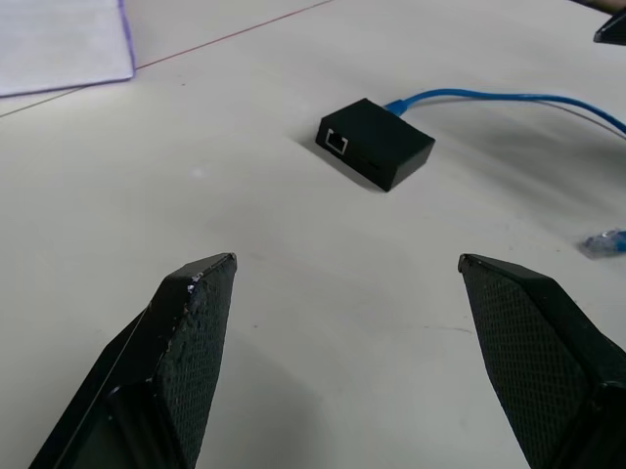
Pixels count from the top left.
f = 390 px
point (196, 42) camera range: 28.4 cm
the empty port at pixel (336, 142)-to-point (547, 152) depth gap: 5.4 cm
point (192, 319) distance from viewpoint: 6.9 cm
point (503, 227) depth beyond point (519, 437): 13.9 cm
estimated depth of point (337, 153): 22.4 cm
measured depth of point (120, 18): 21.4 cm
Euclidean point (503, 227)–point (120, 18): 24.4 cm
